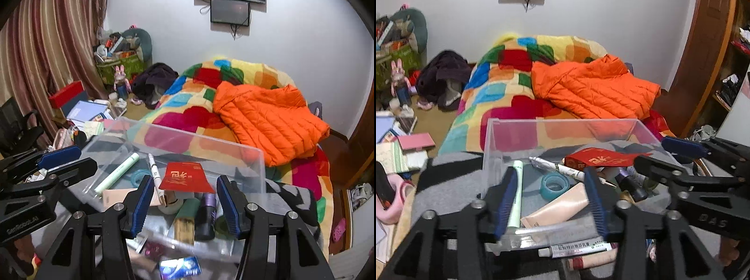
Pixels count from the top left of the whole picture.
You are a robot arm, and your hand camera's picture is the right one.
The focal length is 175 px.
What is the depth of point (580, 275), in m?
0.139
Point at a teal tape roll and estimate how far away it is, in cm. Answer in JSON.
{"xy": [554, 185], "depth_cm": 22.7}
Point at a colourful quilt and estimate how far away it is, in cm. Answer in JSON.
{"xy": [506, 91], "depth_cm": 61.3}
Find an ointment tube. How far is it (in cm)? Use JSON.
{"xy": [577, 249], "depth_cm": 15.8}
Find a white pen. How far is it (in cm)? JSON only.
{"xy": [560, 169], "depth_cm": 23.8}
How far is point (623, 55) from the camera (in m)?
1.769
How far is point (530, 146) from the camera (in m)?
0.271
